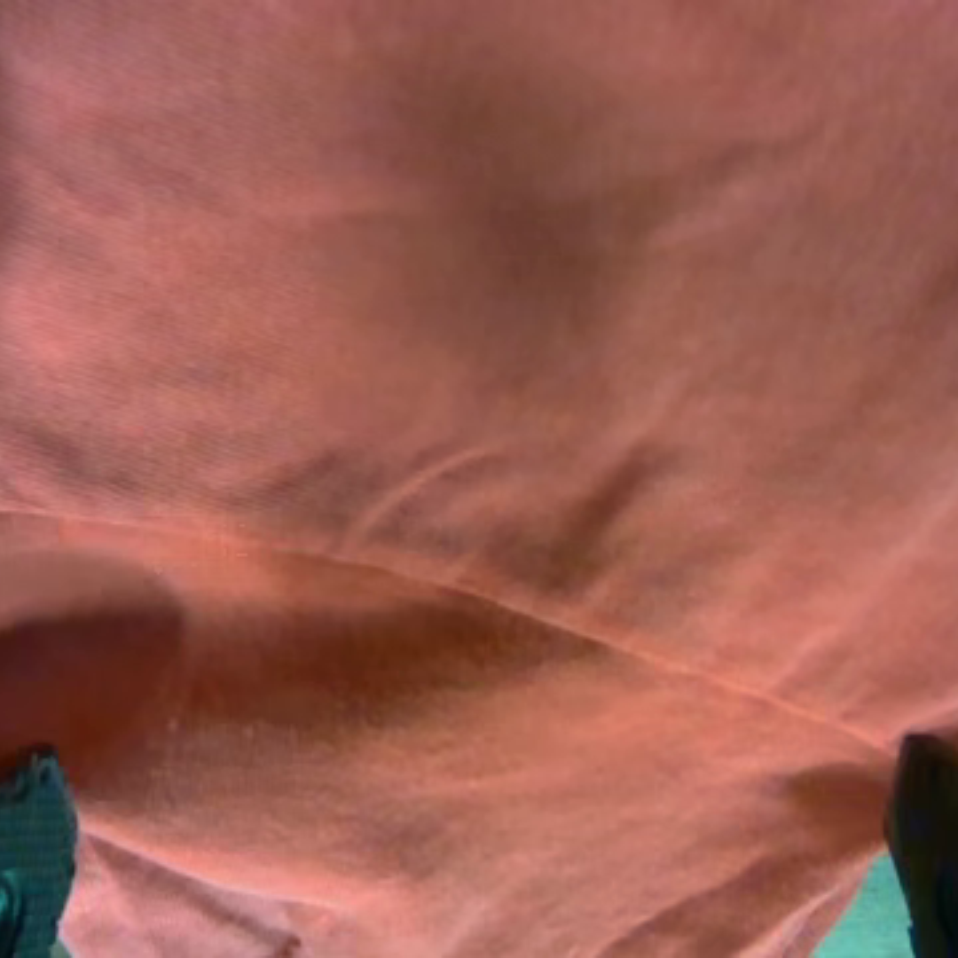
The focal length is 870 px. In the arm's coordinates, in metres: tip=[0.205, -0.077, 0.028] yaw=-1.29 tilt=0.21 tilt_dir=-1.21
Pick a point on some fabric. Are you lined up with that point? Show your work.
Fabric: at (459, 421)
Going straight down, the gripper lands at: (425, 594)
Error right in the picture ≈ 0.006 m
Error up in the picture ≈ 0.027 m
Picture right, in the arm's axes = (cos(yaw), sin(yaw)) = (cos(-1.29), sin(-1.29)) = (0.277, -0.961)
Picture up, in the arm's axes = (-sin(yaw), cos(yaw)) = (0.961, 0.277)
Move = error right * picture right + error up * picture up = 0.006 * (0.277, -0.961) + 0.027 * (0.961, 0.277) = (0.028, 0.002) m
Goal = tip + move = (0.205, -0.077) + (0.028, 0.002) = (0.233, -0.075) m
Length of the move = sqrt(0.028^2 + 0.002^2) = 0.028 m
Lined up (within 0.02 m)? 0.028 >= 0.02, so no
